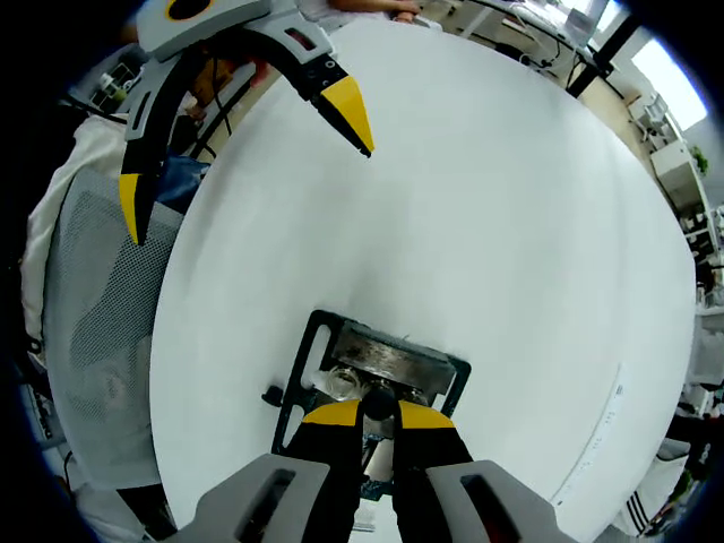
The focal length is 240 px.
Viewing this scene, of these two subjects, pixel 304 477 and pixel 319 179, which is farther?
pixel 319 179

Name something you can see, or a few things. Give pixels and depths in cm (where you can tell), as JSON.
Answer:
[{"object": "glass vial", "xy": [339, 386]}, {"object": "small dark rubber stopper", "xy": [378, 401], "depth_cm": 11.6}, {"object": "dark bench vise", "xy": [436, 373], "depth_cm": 14.2}]

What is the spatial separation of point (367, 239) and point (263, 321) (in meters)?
0.112

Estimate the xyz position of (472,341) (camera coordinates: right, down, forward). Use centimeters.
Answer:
(8.4, 4.6, 18.5)

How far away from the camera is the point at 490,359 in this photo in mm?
184

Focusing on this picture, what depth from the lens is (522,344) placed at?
0.184 metres

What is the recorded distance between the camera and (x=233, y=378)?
7.25 inches

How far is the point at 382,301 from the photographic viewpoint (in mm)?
188

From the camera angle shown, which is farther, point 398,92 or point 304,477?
point 398,92

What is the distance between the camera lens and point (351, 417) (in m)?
0.086

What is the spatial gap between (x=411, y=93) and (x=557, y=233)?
0.732 feet

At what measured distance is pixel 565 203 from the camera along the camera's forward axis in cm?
19.4

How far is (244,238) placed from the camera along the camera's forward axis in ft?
0.635

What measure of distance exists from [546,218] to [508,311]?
11.1cm

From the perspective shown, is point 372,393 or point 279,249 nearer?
point 372,393

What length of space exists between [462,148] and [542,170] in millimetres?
104

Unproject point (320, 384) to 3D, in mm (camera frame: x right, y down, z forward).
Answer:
(-33, 63, 141)

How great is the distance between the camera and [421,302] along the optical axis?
18.8 centimetres
